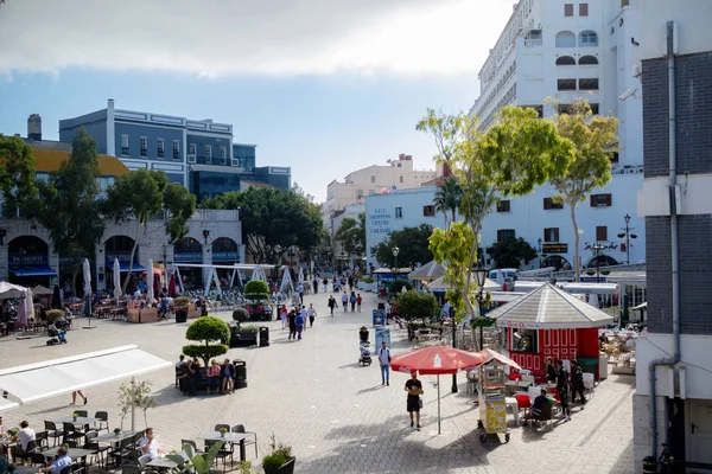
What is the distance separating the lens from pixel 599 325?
1980 centimetres

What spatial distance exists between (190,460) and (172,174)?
201 ft

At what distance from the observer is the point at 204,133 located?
7419 cm

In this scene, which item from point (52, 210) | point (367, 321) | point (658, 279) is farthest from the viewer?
point (52, 210)

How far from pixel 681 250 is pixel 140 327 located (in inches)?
1113

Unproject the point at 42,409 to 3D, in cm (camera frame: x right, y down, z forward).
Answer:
(-817, 449, 1788)

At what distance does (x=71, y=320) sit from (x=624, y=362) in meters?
26.6

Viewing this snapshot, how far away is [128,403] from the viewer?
46.3ft

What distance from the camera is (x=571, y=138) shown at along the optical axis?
40656mm

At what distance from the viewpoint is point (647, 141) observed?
1191 cm

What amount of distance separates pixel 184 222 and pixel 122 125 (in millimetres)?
19441

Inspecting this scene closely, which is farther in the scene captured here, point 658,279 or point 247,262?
point 247,262

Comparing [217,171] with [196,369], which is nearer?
[196,369]

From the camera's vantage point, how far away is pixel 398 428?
15.5 m

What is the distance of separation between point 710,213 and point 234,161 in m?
70.1

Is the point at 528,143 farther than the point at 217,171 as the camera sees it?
No

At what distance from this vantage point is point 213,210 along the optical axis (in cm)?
6131

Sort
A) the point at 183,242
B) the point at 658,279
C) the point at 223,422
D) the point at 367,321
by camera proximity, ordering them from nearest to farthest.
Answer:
the point at 658,279 < the point at 223,422 < the point at 367,321 < the point at 183,242

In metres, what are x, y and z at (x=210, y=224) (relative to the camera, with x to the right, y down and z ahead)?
(-12.80, -1.10, 60.50)

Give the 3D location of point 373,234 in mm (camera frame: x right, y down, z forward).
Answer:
(1742, -300, 69562)

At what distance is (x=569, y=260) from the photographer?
60094mm

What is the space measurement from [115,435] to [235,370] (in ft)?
20.6

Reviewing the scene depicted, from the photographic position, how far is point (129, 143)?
2579 inches
